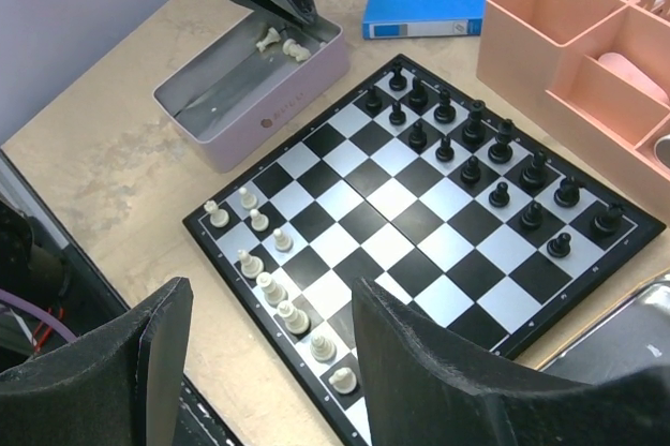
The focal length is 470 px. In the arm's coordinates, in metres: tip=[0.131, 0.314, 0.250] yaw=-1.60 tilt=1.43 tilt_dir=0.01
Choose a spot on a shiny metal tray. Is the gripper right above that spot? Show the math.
Shiny metal tray: pixel (659, 330)
Spot straight below the gripper: (360, 407)
Offset right in the image ≈ 0.208 m
Offset up in the image ≈ 0.041 m
Image right, in the arm's axes = (cos(yaw), sin(yaw)) = (cos(-1.60), sin(-1.60)) = (-0.029, -1.000)
Image up, in the arm's axes = (-sin(yaw), cos(yaw)) = (1.000, -0.029)
Move = offset right * image right + offset up * image up = 0.208 * (-0.029, -1.000) + 0.041 * (1.000, -0.029) = (0.035, -0.209) m
New position = tip + move = (0.131, 0.314) + (0.035, -0.209) = (0.166, 0.105) m
Length of the move = sqrt(0.035^2 + (-0.209)^2) = 0.212 m
Lined up (within 0.02 m)? 0.212 >= 0.02, so no
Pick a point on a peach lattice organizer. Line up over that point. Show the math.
Peach lattice organizer: pixel (562, 17)
Spot straight below the gripper: (360, 407)
Offset right in the image ≈ 0.208 m
Offset up in the image ≈ 0.301 m
Image right, in the arm's axes = (cos(yaw), sin(yaw)) = (cos(-1.60), sin(-1.60)) = (-0.029, -1.000)
Image up, in the arm's axes = (-sin(yaw), cos(yaw)) = (1.000, -0.029)
Move = offset right * image right + offset up * image up = 0.208 * (-0.029, -1.000) + 0.301 * (1.000, -0.029) = (0.295, -0.217) m
New position = tip + move = (0.131, 0.314) + (0.295, -0.217) = (0.426, 0.097) m
Length of the move = sqrt(0.295^2 + (-0.217)^2) = 0.366 m
Lined up to begin with (within 0.02 m)? 0.366 >= 0.02, so no
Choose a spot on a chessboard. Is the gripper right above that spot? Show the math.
Chessboard: pixel (410, 196)
Spot straight below the gripper: (360, 407)
Offset right in the image ≈ 0.058 m
Offset up in the image ≈ 0.169 m
Image right, in the arm's axes = (cos(yaw), sin(yaw)) = (cos(-1.60), sin(-1.60)) = (-0.029, -1.000)
Image up, in the arm's axes = (-sin(yaw), cos(yaw)) = (1.000, -0.029)
Move = offset right * image right + offset up * image up = 0.058 * (-0.029, -1.000) + 0.169 * (1.000, -0.029) = (0.167, -0.063) m
New position = tip + move = (0.131, 0.314) + (0.167, -0.063) = (0.298, 0.251) m
Length of the move = sqrt(0.167^2 + (-0.063)^2) = 0.178 m
Lined up (within 0.02 m)? 0.178 >= 0.02, so no
